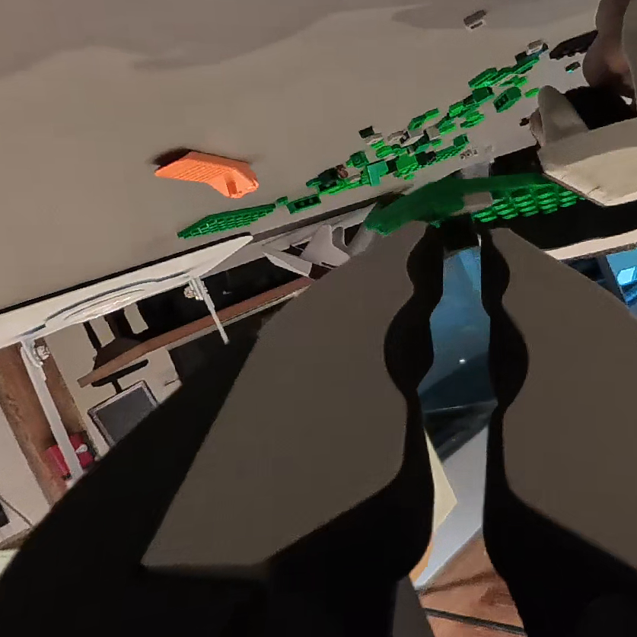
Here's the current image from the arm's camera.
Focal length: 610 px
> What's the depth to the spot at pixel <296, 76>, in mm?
222 mm
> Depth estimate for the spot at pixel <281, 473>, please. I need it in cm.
7.7 cm
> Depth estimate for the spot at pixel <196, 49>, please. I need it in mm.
177 mm
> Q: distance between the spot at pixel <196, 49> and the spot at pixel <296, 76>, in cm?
5.4 cm
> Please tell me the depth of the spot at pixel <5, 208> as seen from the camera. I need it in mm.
255 mm
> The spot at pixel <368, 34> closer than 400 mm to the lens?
yes
